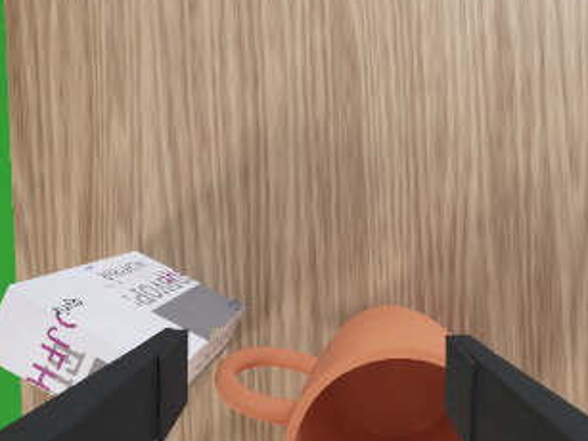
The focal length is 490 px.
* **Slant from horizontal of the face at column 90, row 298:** 90 deg
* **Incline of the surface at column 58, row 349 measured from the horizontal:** 0 deg
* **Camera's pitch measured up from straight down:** 10 deg
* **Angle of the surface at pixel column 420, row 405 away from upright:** 90 deg
